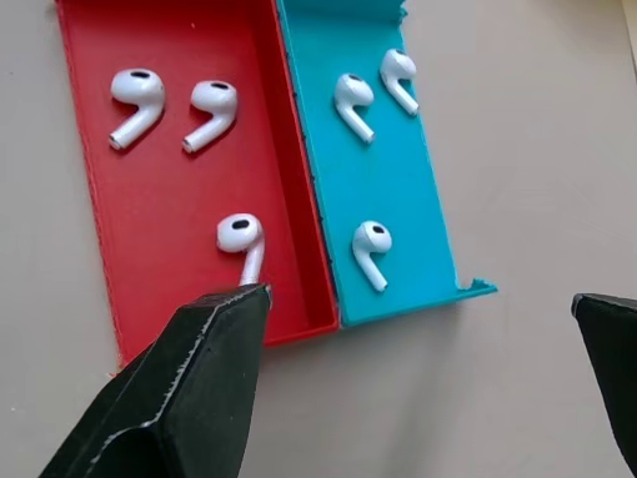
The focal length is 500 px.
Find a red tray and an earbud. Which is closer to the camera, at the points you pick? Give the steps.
Red tray: at (186, 26), depth ~ 19.9 cm
Earbud: at (136, 86), depth ~ 17.6 cm
Compare the depths: 17.6 < 19.9
Answer: earbud
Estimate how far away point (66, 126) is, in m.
0.178
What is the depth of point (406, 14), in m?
0.245
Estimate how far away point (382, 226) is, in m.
0.216
